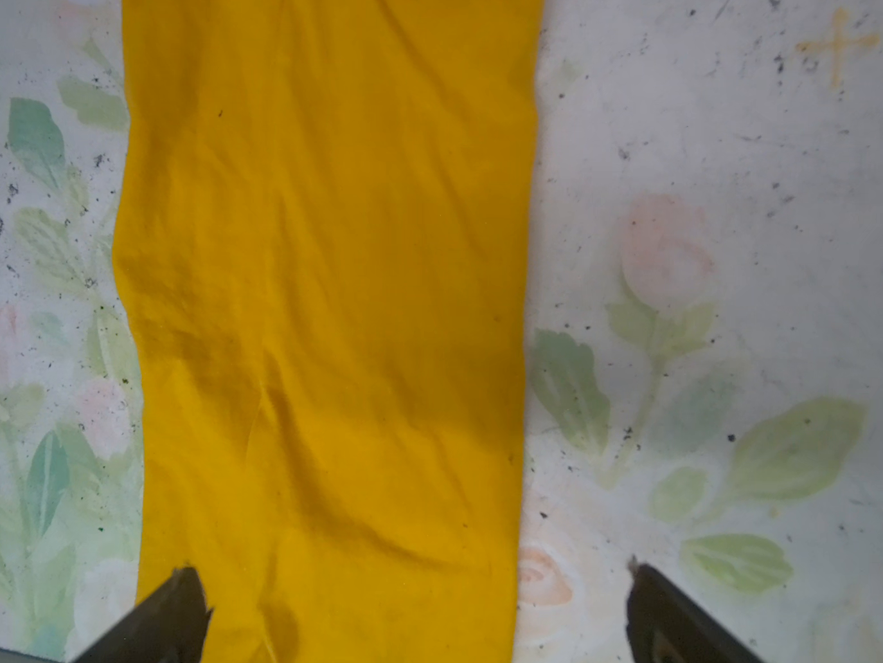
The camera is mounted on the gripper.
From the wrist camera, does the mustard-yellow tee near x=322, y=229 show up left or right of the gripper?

left

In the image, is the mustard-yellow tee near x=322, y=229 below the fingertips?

no

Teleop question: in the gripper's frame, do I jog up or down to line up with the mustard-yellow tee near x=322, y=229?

up

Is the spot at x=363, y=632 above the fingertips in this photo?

no

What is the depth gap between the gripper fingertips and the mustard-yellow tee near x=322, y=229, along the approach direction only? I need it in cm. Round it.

13 centimeters

